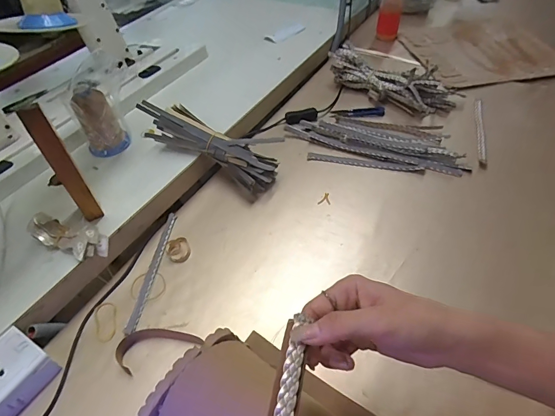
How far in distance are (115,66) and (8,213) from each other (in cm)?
38.6

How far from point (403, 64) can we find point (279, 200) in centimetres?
49.2

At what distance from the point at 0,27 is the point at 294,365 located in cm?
52.3

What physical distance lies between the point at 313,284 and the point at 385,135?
0.308 meters

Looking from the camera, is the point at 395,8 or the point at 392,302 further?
the point at 395,8

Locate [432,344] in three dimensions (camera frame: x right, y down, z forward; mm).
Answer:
(110, 98, 263)

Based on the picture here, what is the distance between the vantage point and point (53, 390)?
41.3 cm

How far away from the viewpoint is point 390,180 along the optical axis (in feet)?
1.896

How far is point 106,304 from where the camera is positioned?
477 millimetres

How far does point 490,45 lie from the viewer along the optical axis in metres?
0.854

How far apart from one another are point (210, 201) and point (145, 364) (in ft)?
0.832

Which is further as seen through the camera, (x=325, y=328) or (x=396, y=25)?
(x=396, y=25)

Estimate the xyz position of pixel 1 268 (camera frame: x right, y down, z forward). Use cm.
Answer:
(-37.0, 8.1, 49.5)

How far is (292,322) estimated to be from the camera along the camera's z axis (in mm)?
276

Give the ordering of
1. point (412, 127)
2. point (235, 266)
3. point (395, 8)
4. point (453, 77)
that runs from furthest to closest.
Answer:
1. point (395, 8)
2. point (453, 77)
3. point (412, 127)
4. point (235, 266)

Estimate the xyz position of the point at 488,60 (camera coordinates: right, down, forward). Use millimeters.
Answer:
(463, -323, 809)

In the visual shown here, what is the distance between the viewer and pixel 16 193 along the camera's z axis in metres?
0.572

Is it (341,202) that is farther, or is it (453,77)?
(453,77)

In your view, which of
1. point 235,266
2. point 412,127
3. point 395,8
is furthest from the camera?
point 395,8

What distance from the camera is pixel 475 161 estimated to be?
58.2cm

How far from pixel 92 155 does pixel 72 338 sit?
1.026 feet

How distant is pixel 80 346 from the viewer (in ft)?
1.461

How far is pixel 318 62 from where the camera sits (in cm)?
77.5
